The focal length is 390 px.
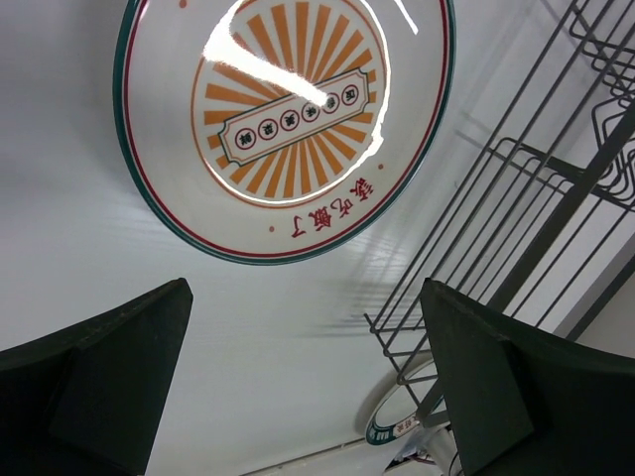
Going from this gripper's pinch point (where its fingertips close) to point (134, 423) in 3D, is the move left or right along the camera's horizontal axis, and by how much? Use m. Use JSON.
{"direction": "left", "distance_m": 0.044}

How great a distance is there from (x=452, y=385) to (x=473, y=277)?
0.37 metres

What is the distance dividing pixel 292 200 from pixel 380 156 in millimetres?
72

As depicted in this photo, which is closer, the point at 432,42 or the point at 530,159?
the point at 432,42

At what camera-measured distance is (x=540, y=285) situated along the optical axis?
1.897 ft

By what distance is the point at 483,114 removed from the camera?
0.31 meters

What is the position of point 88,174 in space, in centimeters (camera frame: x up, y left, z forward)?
(3.1, 11.1, 18.4)

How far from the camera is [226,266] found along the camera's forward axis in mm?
258

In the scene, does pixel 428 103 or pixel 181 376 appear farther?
pixel 181 376

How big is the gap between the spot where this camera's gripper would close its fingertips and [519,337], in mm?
82

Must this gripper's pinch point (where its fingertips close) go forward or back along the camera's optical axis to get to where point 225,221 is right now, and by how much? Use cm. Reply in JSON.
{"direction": "forward", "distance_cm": 8.3}

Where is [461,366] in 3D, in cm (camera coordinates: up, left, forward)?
(-3.5, -3.8, 10.6)

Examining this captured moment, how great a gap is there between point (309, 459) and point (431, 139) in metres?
0.42

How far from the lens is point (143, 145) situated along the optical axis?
0.603ft

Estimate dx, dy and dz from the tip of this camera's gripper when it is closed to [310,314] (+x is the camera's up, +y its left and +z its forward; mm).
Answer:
(-47, 3, 183)

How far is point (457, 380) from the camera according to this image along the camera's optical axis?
0.359 ft

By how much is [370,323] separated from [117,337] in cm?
30.8

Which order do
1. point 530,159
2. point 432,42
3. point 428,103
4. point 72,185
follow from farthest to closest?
1. point 530,159
2. point 428,103
3. point 432,42
4. point 72,185

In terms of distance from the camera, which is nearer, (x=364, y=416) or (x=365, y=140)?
(x=365, y=140)

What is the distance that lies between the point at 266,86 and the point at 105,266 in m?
0.13

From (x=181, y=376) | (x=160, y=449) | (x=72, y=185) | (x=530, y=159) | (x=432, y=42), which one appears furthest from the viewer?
(x=530, y=159)

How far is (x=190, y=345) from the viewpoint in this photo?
280mm

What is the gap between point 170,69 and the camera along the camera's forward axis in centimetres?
17.8

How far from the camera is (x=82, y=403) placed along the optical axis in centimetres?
8.1

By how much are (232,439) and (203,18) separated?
0.36m

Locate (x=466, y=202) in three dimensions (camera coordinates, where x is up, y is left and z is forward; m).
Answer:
(0.033, -0.136, 0.363)

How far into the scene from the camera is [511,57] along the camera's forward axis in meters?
0.29
